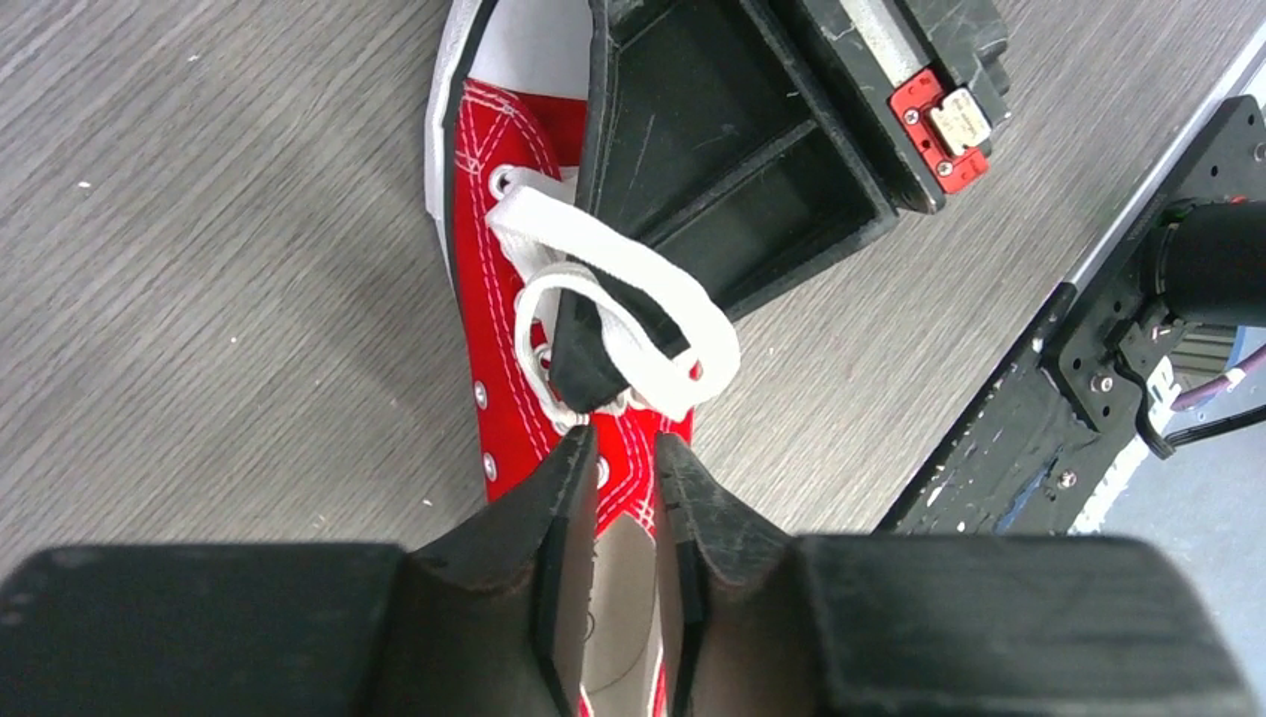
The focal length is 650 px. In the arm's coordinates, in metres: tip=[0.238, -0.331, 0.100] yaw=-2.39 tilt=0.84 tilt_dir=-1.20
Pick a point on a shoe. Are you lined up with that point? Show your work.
Shoe: at (512, 63)
Going straight down, the gripper lands at: (529, 387)
Offset right in the image ≈ -0.014 m
Offset up in the image ≈ 0.094 m
Image right, in the arm's axes = (cos(yaw), sin(yaw)) = (cos(-2.39), sin(-2.39)) = (-0.731, -0.683)
Image up, in the arm's axes = (-sin(yaw), cos(yaw)) = (0.683, -0.731)
Move = offset right × image right + offset up × image up = -0.014 × (-0.731, -0.683) + 0.094 × (0.683, -0.731) = (0.074, -0.059) m
New position = tip + move = (0.238, -0.331) + (0.074, -0.059) = (0.312, -0.390) m
Distance to move = √(0.074² + (-0.059)²) = 0.095 m
Lined up (within 0.02 m)? 0.095 ≥ 0.02, so no
